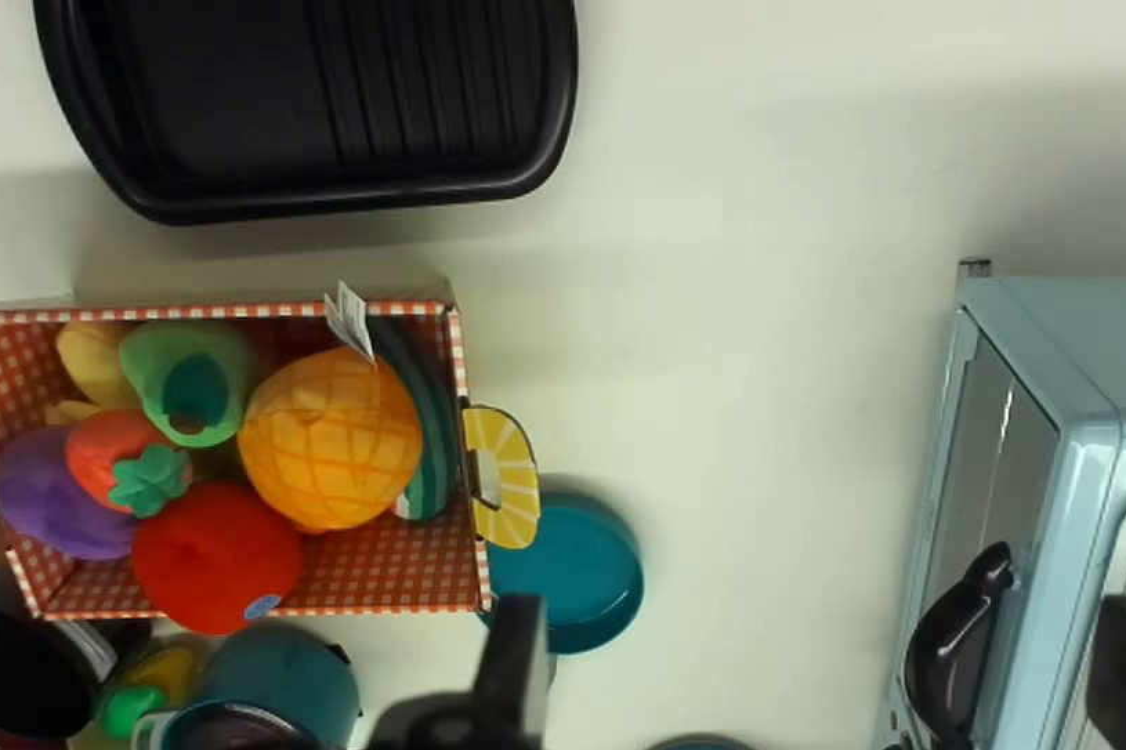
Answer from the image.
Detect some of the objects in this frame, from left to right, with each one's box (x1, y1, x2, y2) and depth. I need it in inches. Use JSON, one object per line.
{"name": "black baking tray", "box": [36, 0, 578, 224], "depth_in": 20.8}
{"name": "red plush tomato", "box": [66, 410, 192, 518], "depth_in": 19.1}
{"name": "green plush avocado", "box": [119, 320, 264, 449], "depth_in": 19.1}
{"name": "red plush tomato", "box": [131, 481, 301, 635], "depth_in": 20.2}
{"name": "orange plush fruit", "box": [236, 348, 423, 532], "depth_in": 18.7}
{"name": "teal bowl", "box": [488, 485, 644, 655], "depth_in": 25.8}

